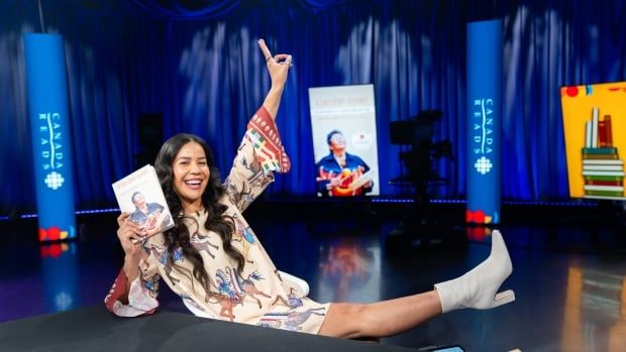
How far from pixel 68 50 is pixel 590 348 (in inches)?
257

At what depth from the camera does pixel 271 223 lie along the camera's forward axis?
6188mm

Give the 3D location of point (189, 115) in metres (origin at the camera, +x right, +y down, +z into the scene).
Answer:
(-1.67, -0.82, 7.55)

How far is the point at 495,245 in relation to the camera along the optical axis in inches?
81.8

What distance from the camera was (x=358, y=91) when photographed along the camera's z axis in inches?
230

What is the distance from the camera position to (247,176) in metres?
2.15

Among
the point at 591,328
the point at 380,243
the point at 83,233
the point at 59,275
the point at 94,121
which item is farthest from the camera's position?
the point at 94,121

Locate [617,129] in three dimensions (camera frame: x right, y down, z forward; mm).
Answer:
(2601, -397, 4789)

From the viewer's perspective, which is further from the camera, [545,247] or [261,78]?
[261,78]

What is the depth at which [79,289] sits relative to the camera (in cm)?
366

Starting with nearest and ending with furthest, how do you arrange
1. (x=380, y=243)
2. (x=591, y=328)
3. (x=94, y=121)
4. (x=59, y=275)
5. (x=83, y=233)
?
(x=591, y=328), (x=59, y=275), (x=380, y=243), (x=83, y=233), (x=94, y=121)

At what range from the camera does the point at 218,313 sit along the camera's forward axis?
1.88 metres

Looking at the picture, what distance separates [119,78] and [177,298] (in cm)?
461

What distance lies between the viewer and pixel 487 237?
16.0 ft

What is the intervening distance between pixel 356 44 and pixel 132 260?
5.73 metres

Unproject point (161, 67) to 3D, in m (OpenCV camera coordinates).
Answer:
(-2.03, -1.46, 7.50)

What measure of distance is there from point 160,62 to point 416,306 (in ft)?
20.9

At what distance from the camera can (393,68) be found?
676cm

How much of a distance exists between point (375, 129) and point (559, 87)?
6.70 ft

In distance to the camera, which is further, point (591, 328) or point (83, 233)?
point (83, 233)

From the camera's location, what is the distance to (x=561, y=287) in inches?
132

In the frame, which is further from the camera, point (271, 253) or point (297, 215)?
point (297, 215)

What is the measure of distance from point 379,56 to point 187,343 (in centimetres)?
604
